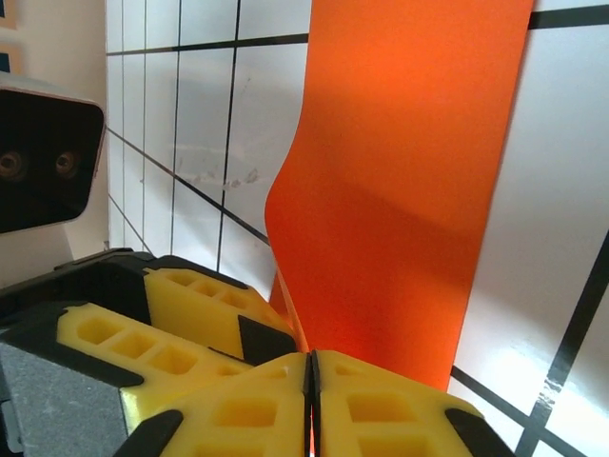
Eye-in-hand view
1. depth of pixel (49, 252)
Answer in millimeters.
134mm
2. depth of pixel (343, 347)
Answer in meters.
0.160m
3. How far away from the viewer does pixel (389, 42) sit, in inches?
5.0in
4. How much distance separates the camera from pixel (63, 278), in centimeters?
12.8cm
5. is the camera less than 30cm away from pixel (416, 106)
Yes
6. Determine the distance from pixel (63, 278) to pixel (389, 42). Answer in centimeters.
13.8cm
